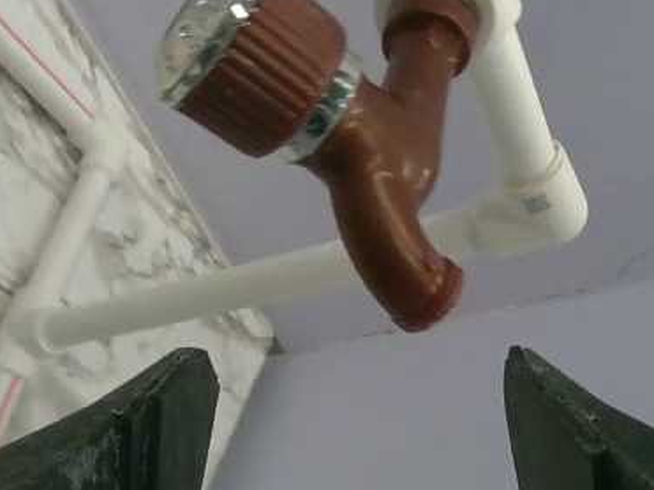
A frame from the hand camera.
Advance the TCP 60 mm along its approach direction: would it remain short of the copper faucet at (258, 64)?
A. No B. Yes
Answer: A
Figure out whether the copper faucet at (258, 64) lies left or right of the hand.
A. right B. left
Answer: B
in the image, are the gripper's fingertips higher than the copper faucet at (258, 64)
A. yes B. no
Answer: B
